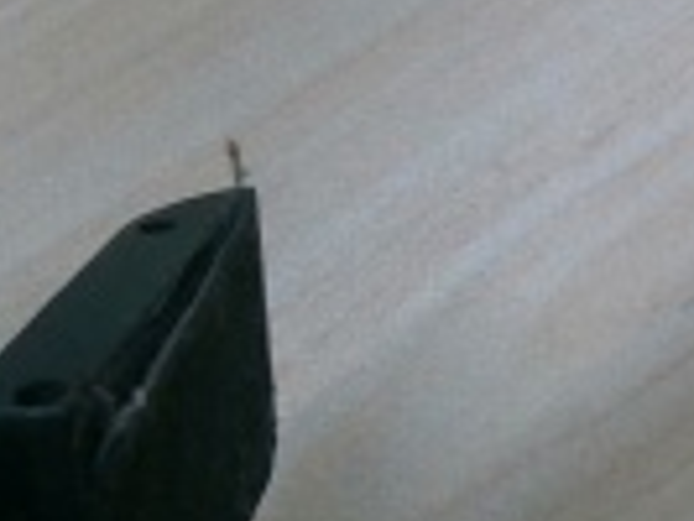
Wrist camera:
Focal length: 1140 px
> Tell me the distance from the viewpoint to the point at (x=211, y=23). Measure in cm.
The camera is 14.5 cm from the point at (x=211, y=23).
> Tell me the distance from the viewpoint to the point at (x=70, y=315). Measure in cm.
The camera is 7.7 cm from the point at (x=70, y=315).
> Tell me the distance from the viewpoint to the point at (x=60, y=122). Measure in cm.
The camera is 14.1 cm from the point at (x=60, y=122).
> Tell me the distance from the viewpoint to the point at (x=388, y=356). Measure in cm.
The camera is 12.7 cm from the point at (x=388, y=356).
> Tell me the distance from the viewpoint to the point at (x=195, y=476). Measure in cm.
The camera is 8.0 cm from the point at (x=195, y=476).
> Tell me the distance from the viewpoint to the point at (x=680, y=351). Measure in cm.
The camera is 12.4 cm from the point at (x=680, y=351).
